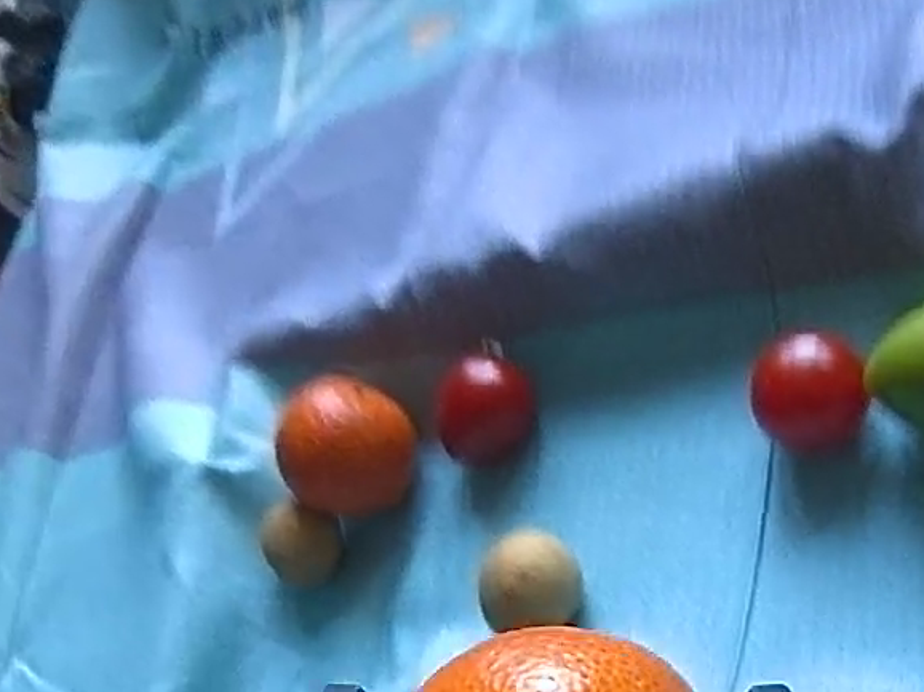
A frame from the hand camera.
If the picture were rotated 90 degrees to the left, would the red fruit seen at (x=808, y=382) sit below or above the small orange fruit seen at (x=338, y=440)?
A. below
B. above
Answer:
B.
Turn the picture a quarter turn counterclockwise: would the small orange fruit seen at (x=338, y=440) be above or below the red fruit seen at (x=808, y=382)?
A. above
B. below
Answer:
B.
